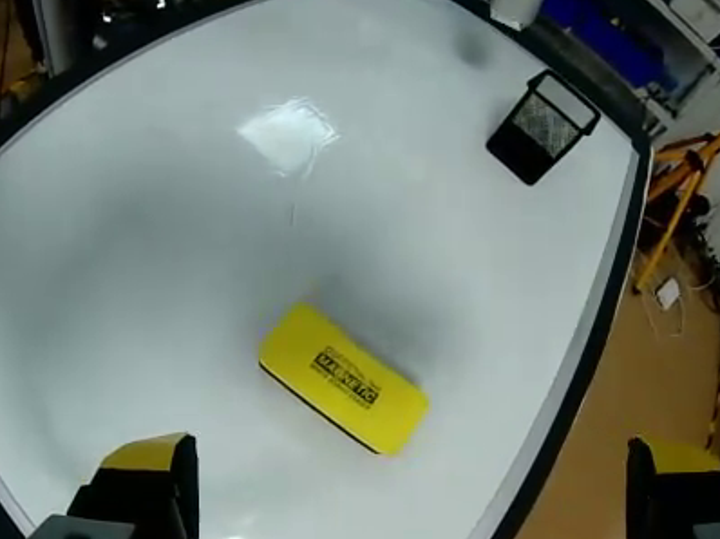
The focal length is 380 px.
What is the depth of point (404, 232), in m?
0.321
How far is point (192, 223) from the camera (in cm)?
25.9
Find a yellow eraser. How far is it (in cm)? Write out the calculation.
Location: (308, 355)
Opposite edges: (275, 328), (409, 433)
Size in the image = sqrt((409 - 275)**2 + (433 - 328)**2) = 170 px
Real size ~ 10.7 cm
Depth = focal length * real size / size in the image = 380 * 10.7 / 170 = 23.9 cm
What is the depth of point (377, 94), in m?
0.383
